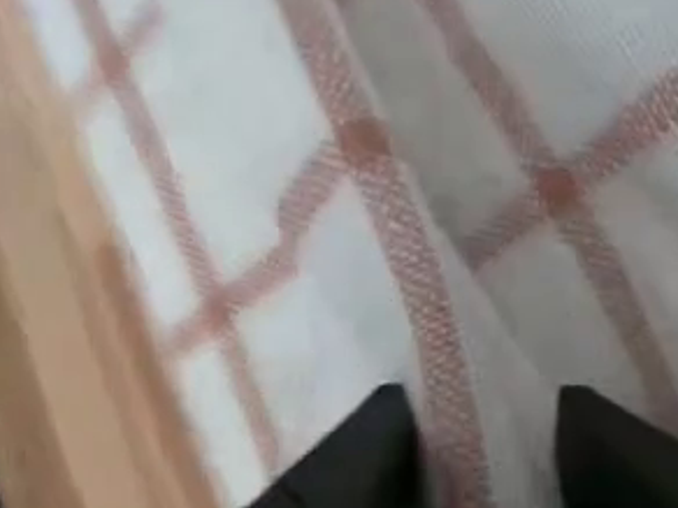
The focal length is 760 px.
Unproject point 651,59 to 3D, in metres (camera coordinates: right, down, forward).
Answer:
(0.048, -0.030, 0.112)

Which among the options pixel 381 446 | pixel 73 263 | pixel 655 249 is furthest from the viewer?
pixel 73 263

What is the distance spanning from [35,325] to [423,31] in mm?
168

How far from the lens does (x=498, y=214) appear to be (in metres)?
0.13

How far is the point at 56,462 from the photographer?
0.25 m

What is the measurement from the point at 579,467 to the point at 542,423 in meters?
0.02

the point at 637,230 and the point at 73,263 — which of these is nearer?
the point at 637,230

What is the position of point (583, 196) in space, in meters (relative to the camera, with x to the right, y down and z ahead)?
(0.041, -0.010, 0.121)

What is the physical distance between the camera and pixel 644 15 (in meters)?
0.11

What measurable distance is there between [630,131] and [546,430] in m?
0.05

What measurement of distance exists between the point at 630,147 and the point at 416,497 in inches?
2.51

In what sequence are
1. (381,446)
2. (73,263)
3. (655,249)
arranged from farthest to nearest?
(73,263) > (655,249) > (381,446)

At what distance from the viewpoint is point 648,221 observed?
114 mm

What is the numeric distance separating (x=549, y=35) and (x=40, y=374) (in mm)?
195

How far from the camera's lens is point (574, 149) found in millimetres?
122

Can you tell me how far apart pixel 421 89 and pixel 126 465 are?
0.473 ft

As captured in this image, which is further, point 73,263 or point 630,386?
point 73,263

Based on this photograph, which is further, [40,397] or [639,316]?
[40,397]

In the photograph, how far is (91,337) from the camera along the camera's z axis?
226 mm

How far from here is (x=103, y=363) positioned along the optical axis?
223mm

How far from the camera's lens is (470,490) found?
91mm

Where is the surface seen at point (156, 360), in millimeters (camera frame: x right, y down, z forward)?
(-47, 28, 201)

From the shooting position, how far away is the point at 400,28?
140 mm
